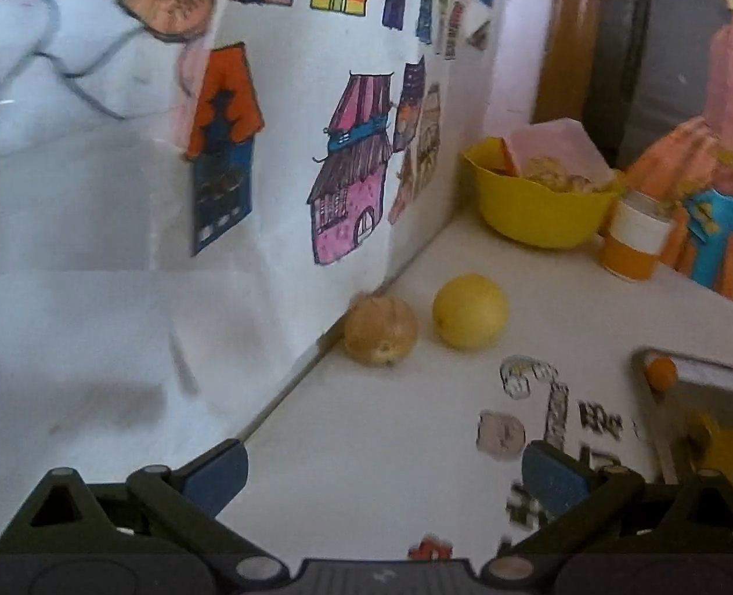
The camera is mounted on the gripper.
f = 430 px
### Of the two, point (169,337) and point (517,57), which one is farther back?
point (517,57)

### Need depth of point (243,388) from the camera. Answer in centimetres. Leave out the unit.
19.2

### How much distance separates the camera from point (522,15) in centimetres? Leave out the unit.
51.2

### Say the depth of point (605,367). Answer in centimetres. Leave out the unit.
32.3

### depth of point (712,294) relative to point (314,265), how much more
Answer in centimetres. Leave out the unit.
25.5

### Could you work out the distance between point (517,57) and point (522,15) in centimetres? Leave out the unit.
6.9

